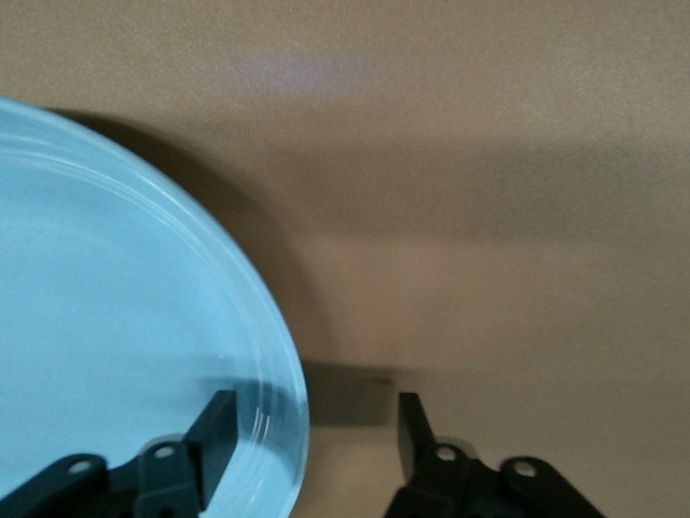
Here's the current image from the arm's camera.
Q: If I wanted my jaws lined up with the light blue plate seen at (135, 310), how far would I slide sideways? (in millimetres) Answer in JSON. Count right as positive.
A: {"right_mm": -63}
